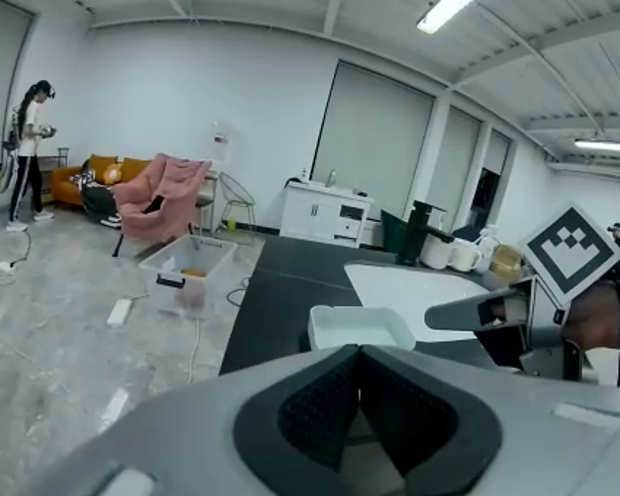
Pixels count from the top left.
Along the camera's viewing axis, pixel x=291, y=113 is 262 centimetres out.
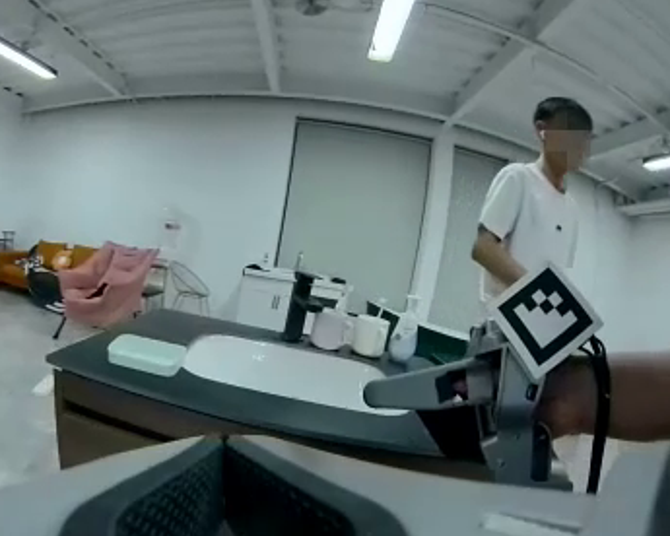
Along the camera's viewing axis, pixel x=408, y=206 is 361 centimetres out.
